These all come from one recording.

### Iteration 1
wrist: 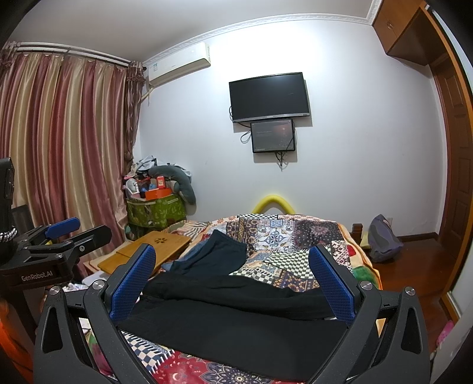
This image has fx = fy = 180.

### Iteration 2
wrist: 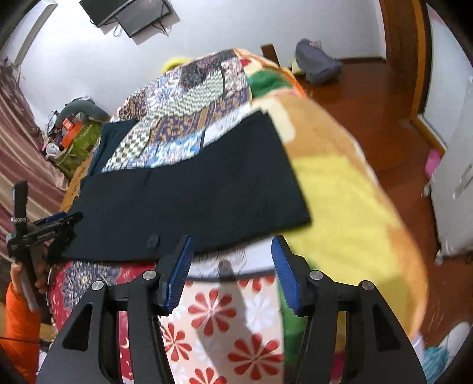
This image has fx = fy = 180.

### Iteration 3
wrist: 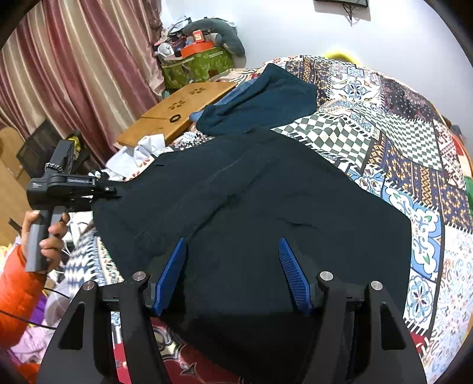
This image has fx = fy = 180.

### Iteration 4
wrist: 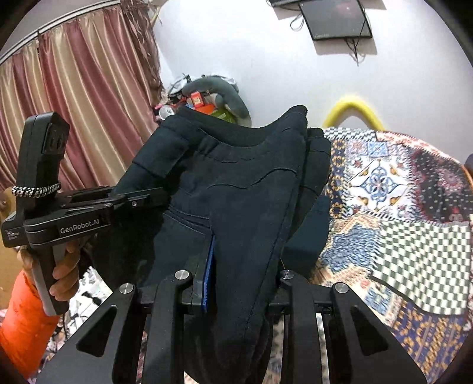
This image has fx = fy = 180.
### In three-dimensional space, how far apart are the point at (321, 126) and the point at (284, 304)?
1.40 meters

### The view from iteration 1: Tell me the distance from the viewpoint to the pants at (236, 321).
0.34 meters

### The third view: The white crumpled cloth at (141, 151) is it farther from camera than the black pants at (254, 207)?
yep

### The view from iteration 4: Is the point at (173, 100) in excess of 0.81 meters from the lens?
yep

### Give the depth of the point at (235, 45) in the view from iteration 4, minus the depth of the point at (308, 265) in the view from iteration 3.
0.99 meters

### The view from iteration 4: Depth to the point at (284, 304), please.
0.07 meters

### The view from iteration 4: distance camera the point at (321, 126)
1.17 meters

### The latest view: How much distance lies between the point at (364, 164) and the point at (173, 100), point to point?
1.72 meters

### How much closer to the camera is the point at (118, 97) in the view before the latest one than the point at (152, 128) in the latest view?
0.38 meters

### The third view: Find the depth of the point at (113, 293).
0.06 meters

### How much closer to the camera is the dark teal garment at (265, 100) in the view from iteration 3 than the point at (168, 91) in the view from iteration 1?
1.47 meters

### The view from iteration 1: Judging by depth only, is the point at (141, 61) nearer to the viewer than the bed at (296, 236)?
nope

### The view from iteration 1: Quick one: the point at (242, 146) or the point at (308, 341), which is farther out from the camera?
the point at (242, 146)

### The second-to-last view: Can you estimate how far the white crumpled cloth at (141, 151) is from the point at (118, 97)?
1.22 meters

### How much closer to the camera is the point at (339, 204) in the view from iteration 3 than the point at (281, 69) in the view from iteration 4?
0.90 meters

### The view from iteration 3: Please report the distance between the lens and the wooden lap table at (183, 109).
0.65 meters

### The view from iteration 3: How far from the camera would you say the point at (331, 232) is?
0.13 meters

